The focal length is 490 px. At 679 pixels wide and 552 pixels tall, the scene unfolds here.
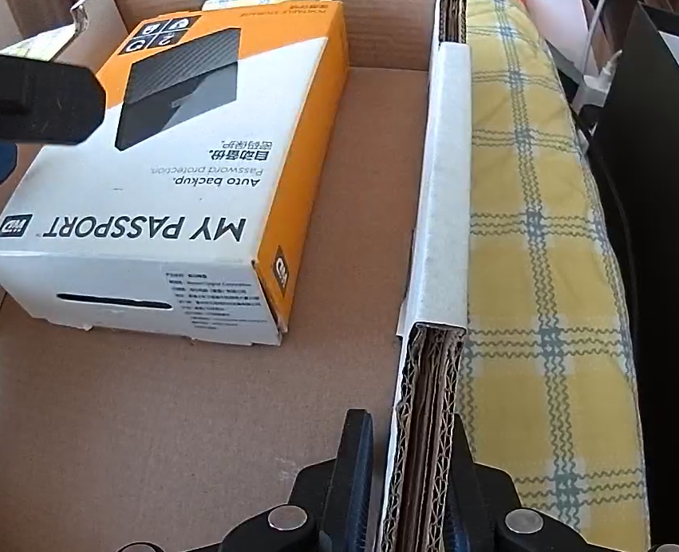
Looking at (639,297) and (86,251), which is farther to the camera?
(639,297)

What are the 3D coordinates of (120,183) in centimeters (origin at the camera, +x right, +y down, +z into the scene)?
(-6.6, -2.8, 13.7)

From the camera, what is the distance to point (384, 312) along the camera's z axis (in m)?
0.15

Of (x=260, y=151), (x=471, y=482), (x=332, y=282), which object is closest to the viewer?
(x=471, y=482)

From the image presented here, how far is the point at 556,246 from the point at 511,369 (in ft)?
0.17

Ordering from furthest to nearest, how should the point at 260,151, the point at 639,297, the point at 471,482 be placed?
the point at 639,297, the point at 260,151, the point at 471,482

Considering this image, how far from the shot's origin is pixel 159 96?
15.9cm

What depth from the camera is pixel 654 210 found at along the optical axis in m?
0.19

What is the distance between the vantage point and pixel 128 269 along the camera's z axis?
12.6cm

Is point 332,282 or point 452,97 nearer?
point 452,97

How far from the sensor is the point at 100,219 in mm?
130

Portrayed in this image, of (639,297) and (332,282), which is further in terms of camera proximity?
(639,297)

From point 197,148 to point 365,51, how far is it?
11.4 centimetres

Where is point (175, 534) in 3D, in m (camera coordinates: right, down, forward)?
(-0.049, 0.071, 0.120)

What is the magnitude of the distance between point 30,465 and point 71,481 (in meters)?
0.02

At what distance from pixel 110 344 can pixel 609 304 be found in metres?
0.17

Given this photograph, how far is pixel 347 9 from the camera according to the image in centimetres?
19.8

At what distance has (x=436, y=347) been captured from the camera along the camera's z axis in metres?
0.09

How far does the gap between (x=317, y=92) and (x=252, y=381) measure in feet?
0.33

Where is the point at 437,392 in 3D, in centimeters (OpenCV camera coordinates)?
(1.7, 2.0, 8.4)

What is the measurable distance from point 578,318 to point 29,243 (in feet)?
0.57

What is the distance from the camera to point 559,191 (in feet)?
0.57

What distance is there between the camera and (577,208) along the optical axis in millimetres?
171
